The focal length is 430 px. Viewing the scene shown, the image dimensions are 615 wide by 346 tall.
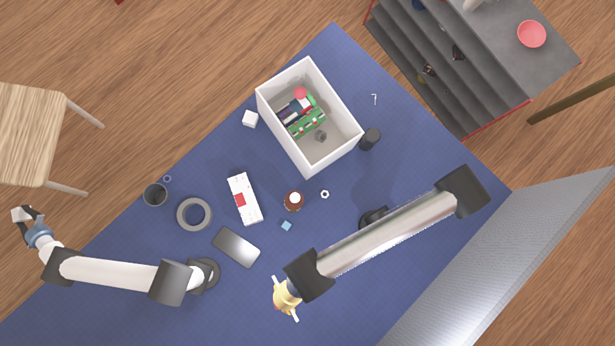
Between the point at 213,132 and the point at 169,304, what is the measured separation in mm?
704

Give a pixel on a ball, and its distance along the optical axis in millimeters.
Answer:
(300,93), 1393 millimeters

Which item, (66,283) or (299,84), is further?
(299,84)

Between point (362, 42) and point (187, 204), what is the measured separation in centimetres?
161.3

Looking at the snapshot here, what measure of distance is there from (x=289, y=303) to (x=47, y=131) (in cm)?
146.6

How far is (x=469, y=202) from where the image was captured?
3.022ft

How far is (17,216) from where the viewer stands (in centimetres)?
123.0

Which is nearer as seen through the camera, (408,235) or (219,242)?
(408,235)

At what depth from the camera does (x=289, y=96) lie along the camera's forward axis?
155.4 cm

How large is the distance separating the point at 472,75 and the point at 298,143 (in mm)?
1073

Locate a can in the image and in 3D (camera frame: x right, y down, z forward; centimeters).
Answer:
(369,139), at (20.3, -11.1, 141.1)

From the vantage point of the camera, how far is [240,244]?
144.7 cm

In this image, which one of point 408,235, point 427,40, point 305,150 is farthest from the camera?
point 427,40

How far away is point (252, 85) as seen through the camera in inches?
97.48

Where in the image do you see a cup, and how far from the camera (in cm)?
(156, 195), 146.0 cm

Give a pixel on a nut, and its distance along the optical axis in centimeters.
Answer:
(320,138), 152.5 centimeters

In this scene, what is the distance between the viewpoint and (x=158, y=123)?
2399mm

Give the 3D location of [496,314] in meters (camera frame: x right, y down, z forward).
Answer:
(0.444, 0.332, 1.015)

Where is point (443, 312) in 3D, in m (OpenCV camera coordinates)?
(0.382, 0.390, 1.215)

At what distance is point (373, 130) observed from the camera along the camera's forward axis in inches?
55.78

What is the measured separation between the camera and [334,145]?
153.4 cm
